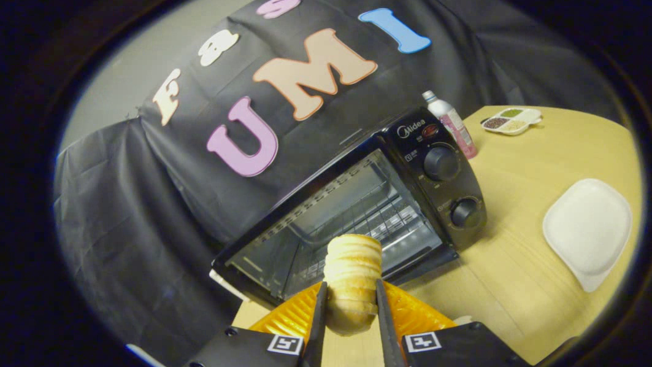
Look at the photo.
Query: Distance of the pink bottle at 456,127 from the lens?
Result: 34.5 centimetres
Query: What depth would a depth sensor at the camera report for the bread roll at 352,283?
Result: 11.8 centimetres
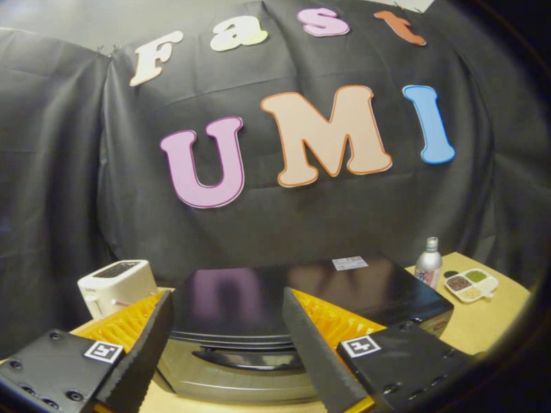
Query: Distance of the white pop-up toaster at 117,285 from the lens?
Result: 37.0 centimetres
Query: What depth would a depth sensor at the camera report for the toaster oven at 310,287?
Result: 26.9 centimetres
